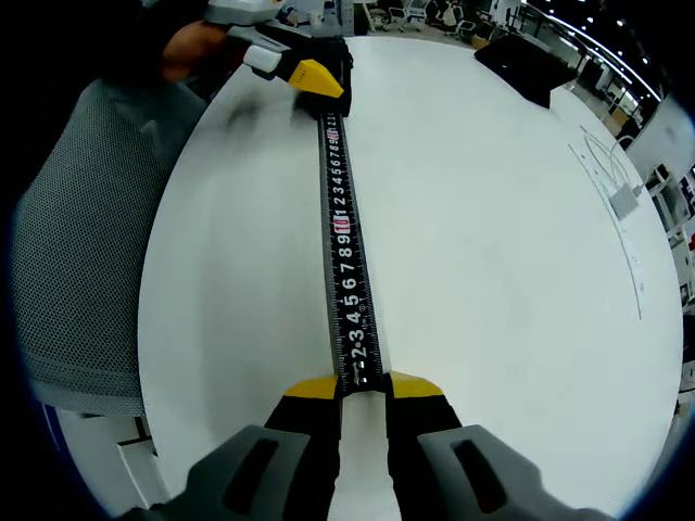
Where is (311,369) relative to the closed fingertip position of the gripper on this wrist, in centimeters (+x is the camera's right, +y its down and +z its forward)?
(-3.1, 0.0, 0.1)

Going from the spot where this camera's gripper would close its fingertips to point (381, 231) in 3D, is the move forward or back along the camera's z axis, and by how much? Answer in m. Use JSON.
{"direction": "forward", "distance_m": 0.032}

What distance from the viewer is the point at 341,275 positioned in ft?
0.437

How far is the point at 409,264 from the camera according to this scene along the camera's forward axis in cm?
14.9

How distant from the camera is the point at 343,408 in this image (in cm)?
11.7

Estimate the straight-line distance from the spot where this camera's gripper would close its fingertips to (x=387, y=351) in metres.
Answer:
0.019

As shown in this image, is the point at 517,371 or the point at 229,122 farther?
the point at 229,122

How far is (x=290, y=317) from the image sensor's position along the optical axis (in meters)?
0.138

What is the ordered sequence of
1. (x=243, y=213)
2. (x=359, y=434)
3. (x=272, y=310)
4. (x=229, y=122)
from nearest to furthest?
(x=359, y=434) < (x=272, y=310) < (x=243, y=213) < (x=229, y=122)

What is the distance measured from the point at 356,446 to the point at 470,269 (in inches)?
5.45

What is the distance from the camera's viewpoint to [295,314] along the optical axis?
138 mm

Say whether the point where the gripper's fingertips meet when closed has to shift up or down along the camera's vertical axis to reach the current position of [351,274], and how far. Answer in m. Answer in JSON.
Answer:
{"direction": "up", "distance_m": 0.058}

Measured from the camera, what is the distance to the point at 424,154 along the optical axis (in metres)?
0.184

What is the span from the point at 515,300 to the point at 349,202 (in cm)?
14.0

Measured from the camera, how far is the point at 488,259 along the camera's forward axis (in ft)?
0.490

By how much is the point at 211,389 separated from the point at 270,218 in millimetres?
133

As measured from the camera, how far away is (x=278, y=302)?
0.464 feet

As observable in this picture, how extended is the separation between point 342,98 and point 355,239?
0.153m

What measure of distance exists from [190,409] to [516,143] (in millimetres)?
415

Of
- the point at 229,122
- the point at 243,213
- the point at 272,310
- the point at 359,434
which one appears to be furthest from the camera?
the point at 229,122

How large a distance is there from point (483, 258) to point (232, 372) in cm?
19.1

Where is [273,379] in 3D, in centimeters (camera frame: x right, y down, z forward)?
(-5.2, 7.0, 12.4)

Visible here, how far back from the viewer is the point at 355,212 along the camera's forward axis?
0.154 m

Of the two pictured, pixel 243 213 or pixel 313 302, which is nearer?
pixel 313 302

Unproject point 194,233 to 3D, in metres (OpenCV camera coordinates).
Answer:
(-0.139, -0.028, 0.161)

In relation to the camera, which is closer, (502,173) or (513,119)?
(502,173)

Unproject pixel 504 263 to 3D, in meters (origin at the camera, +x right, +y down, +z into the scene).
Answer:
(0.111, -0.003, 0.148)
